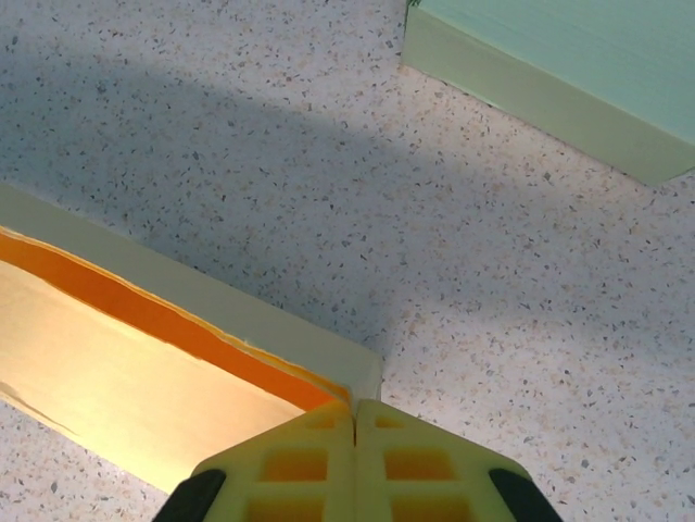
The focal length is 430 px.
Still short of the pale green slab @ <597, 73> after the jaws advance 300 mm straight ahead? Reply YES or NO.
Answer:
NO
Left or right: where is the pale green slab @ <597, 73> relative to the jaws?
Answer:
right
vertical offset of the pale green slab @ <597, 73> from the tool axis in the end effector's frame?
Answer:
66 mm up
